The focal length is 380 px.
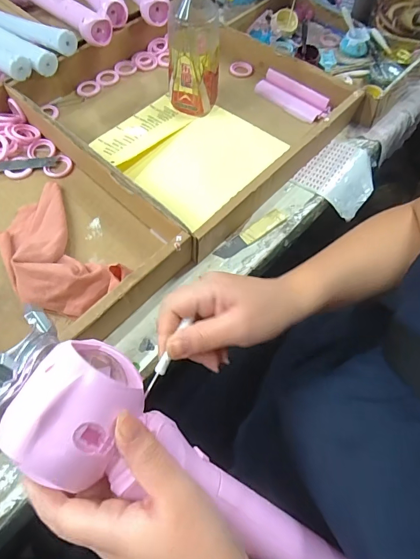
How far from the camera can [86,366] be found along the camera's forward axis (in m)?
0.237

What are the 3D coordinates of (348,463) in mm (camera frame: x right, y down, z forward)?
(86, 112, 261)

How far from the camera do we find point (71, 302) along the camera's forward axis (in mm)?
393

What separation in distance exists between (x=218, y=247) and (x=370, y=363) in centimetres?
20.9

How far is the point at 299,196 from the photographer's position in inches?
19.32

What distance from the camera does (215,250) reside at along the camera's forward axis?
1.487 feet

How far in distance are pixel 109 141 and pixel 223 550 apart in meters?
0.453

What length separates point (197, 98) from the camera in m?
0.510

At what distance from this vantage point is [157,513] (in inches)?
9.05

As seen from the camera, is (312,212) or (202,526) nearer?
(202,526)

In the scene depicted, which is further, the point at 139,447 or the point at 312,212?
the point at 312,212

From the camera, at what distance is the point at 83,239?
0.445 meters

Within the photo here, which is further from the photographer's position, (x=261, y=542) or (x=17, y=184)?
(x=17, y=184)

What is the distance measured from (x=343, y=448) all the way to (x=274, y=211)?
0.935 feet

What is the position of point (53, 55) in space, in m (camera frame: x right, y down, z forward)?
(-0.221, -0.318, 0.487)

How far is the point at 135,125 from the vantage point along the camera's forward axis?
518mm

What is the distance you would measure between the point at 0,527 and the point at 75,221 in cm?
29.7

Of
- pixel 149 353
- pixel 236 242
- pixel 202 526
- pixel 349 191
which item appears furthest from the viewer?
pixel 349 191

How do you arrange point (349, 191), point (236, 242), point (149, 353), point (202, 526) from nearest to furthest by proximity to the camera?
point (202, 526)
point (149, 353)
point (236, 242)
point (349, 191)

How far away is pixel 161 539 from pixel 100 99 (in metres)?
0.546

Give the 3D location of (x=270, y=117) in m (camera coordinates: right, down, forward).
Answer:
(0.089, -0.247, 0.545)

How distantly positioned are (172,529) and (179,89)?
49.4cm

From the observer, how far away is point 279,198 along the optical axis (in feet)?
1.595
